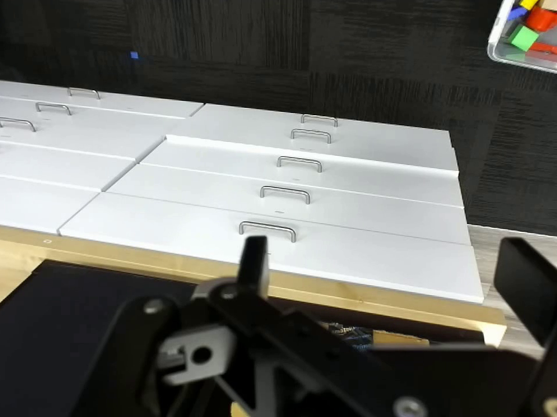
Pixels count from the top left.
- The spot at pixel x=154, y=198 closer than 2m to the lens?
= yes
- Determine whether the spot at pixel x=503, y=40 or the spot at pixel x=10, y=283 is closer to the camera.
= spot at pixel x=10, y=283
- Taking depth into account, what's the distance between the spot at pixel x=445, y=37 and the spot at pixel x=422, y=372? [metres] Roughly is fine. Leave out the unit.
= 1.38
